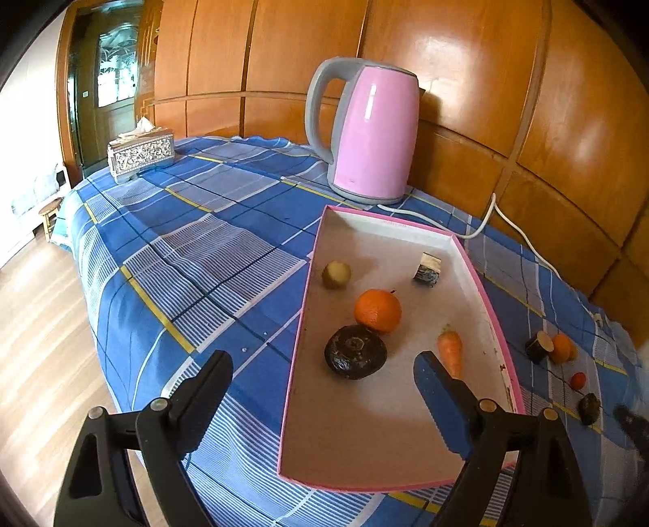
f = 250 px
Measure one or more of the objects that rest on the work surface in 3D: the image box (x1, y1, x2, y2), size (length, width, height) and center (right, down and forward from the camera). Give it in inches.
small orange fruit: [354, 289, 402, 332], [1.3, 1.2, 1.5], [1.6, 1.7, 7.8] in

